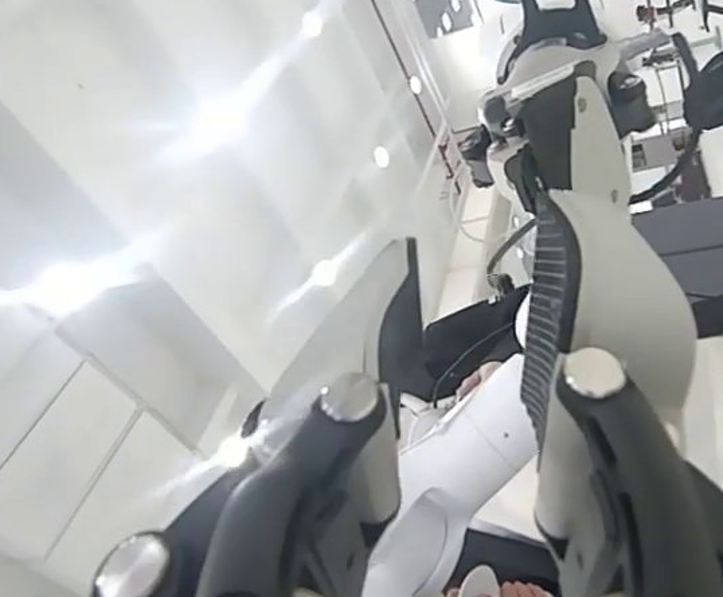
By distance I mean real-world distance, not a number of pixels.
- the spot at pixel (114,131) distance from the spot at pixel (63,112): 0.31 m
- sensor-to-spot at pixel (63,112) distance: 3.84 m
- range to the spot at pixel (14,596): 3.87 m
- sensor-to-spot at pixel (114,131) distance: 4.08 m
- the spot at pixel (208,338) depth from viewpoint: 4.63 m
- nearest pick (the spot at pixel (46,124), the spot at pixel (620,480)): the spot at pixel (620,480)
